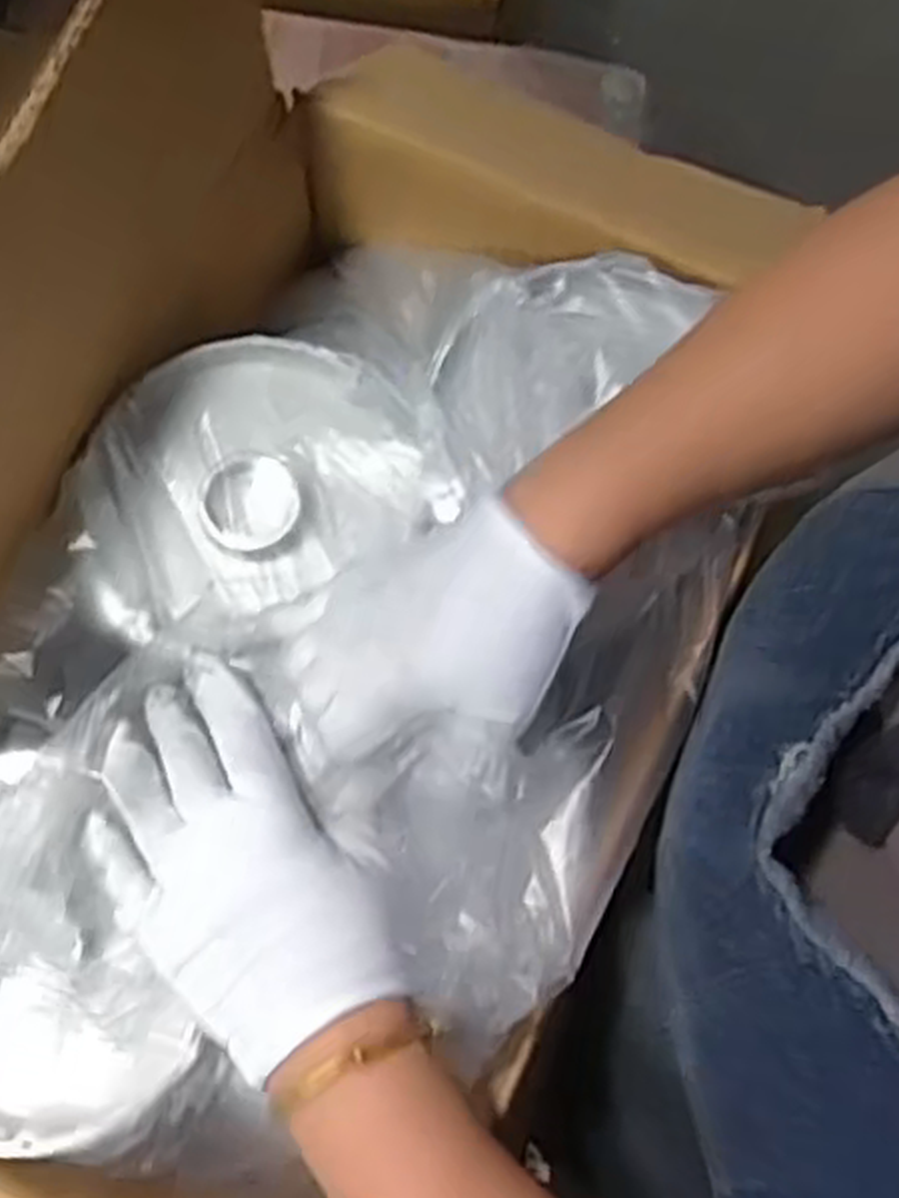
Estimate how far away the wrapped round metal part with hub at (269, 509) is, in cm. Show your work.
Edge pixels: (73, 490), (465, 490)
Actual size: about 15.9 cm
Size in the image = 465 - 73 = 392 px
Focal length: about 1120 px
Distance from the camera = focal length * actual size / size in the image = 1120 * 15.9 / 392 = 45.4 cm
